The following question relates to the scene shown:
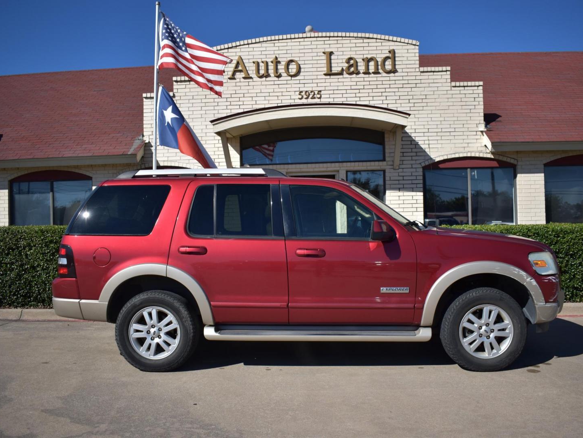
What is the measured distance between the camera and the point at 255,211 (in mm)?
5234

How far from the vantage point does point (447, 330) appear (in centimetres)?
494

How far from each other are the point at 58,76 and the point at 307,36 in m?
8.23

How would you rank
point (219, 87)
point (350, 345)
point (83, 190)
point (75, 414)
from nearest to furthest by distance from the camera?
1. point (75, 414)
2. point (350, 345)
3. point (219, 87)
4. point (83, 190)

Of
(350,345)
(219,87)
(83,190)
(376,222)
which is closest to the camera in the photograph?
(376,222)

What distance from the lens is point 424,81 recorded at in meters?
10.9

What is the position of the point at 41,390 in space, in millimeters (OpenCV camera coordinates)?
(-2246, 1540, 4591)

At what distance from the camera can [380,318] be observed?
4985mm

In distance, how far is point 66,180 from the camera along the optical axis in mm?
11371

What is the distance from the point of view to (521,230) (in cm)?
784

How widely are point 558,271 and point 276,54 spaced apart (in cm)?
765

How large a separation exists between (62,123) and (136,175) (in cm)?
781

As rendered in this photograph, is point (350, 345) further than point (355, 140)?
No

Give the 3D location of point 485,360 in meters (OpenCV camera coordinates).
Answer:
(1.86, 1.36, 4.96)

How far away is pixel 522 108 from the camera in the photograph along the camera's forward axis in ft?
37.0

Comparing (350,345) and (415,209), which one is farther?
(415,209)

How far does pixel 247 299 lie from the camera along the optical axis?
5018 millimetres

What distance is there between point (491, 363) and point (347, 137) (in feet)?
22.1

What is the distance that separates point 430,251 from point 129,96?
10.4 m

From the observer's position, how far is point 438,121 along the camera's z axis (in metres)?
10.8

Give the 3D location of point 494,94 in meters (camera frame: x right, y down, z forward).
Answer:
(4.71, -2.89, 12.02)

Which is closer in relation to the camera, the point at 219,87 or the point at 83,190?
the point at 219,87

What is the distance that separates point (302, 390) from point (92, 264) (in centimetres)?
242
